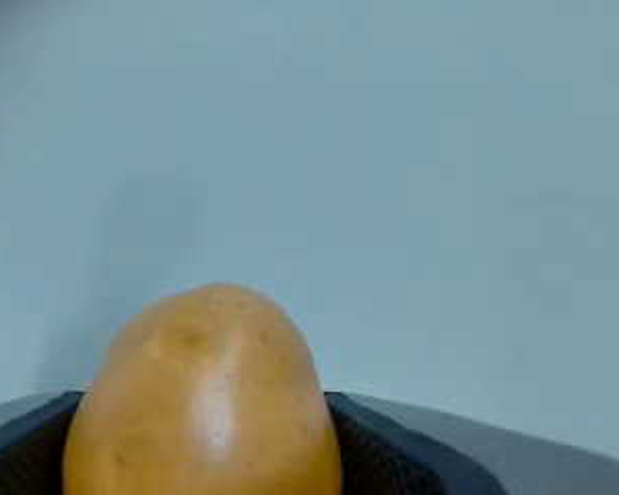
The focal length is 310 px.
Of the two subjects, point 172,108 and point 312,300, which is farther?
point 172,108

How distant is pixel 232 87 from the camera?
2.074ft

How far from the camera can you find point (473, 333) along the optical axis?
0.55 meters

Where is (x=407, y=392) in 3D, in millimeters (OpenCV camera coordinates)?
(181, 250, 539)

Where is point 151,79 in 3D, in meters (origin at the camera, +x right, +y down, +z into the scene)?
(-0.373, -0.433, 0.653)

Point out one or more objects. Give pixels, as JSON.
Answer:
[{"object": "potato", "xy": [201, 452]}]

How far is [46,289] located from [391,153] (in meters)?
0.86

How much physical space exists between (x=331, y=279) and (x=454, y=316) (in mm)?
228

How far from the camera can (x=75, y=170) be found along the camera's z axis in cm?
63.4

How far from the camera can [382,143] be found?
599 mm

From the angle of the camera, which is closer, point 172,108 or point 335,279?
point 335,279

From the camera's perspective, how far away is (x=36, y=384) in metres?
0.54

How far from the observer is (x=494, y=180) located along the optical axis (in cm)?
57.8

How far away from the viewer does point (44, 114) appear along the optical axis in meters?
0.67

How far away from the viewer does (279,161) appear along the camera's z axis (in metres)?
0.60

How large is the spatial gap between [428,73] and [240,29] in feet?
1.44

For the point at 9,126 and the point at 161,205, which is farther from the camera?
the point at 9,126

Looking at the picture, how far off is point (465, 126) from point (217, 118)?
502 millimetres
